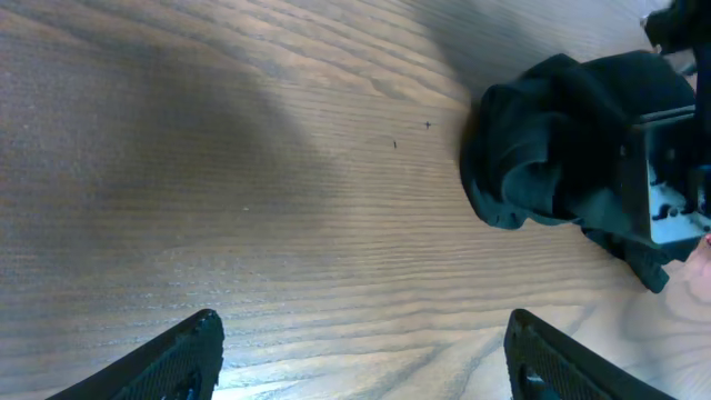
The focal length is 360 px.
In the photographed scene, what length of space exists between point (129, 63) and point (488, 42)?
0.300m

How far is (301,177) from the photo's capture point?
0.731 ft

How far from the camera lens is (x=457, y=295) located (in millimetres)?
267

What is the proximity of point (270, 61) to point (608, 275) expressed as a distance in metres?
0.387

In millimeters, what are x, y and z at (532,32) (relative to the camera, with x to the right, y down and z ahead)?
(188, -181, 386)

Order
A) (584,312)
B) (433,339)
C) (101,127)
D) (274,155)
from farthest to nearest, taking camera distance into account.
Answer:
(584,312) → (433,339) → (274,155) → (101,127)

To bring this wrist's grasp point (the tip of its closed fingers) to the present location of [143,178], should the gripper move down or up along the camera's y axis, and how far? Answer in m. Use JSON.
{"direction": "up", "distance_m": 0.045}

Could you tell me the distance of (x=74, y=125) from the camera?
169mm

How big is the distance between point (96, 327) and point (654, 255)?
0.473 meters

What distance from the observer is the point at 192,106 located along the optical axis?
0.198 metres

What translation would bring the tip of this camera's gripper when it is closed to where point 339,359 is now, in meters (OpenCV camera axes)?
(-0.010, 0.061, 0.119)

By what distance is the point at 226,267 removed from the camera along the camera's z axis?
0.629ft

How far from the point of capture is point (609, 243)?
375 mm

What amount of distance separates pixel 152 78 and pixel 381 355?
20.8cm

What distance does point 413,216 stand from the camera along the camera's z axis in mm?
261

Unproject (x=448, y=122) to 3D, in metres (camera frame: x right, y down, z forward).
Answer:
(0.074, -0.064, 0.295)

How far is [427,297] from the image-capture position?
254mm

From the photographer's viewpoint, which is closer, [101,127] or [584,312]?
[101,127]

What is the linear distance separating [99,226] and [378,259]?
0.155 meters

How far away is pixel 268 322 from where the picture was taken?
19.7 cm

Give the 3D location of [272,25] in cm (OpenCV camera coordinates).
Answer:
(-5.5, -11.3, 23.1)

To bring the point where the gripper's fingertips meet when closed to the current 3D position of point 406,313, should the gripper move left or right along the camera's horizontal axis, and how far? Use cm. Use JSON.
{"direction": "right", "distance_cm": 3.3}

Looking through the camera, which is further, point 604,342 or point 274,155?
point 604,342

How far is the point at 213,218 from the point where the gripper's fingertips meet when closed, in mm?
126

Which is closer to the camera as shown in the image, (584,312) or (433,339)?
(433,339)

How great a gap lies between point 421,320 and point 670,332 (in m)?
0.370

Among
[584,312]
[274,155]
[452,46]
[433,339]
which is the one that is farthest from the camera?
[584,312]
